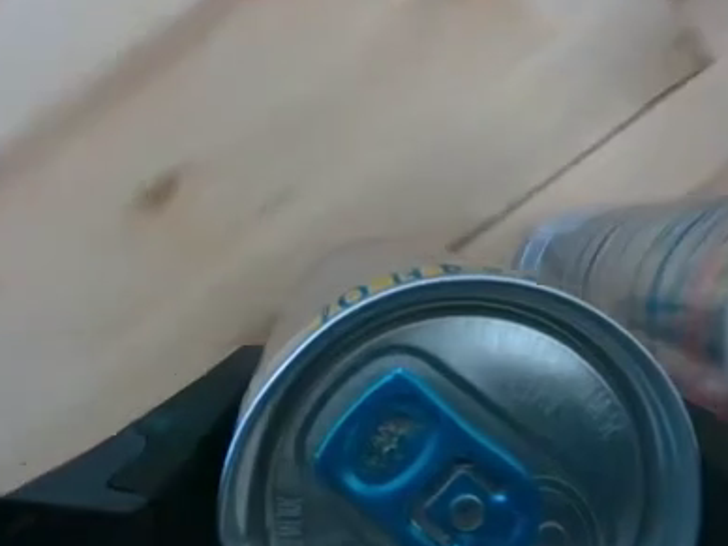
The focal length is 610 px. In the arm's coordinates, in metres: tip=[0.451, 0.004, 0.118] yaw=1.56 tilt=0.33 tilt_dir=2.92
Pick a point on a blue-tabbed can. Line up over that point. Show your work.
Blue-tabbed can: pixel (460, 460)
Where the gripper would land: (418, 375)
Gap right in the image ≈ -0.003 m
Gap up in the image ≈ 0.000 m
Image right, in the arm's axes = (cos(yaw), sin(yaw)) = (cos(1.56), sin(1.56)) = (0.011, 1.000)
Image up, in the arm's axes = (-sin(yaw), cos(yaw)) = (-1.000, 0.011)
Move = gap right × image right + gap up × image up = -0.003 × (0.011, 1.000) + 0.000 × (-1.000, 0.011) = (0.000, -0.003) m
Goal = tip + move = (0.451, 0.004) + (0.000, -0.003) = (0.451, 0.001) m
Distance to move = √(0.000² + (-0.003)²) = 0.003 m
Lined up before the move (within 0.02 m)? 0.003 < 0.02, so yes
